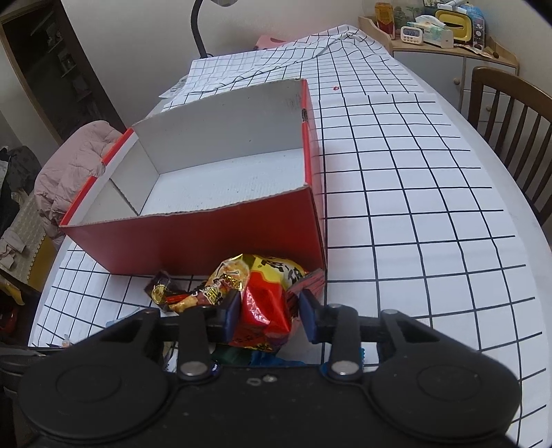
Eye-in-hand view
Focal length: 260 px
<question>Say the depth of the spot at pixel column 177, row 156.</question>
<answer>About 38.6 cm</answer>
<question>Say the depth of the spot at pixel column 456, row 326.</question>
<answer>About 16.8 cm</answer>
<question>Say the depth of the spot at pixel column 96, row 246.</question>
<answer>About 23.8 cm</answer>
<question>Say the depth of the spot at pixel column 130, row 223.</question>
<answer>About 18.7 cm</answer>
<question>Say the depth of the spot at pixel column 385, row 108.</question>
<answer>About 38.5 cm</answer>
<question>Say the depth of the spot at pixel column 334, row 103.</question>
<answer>About 42.8 cm</answer>
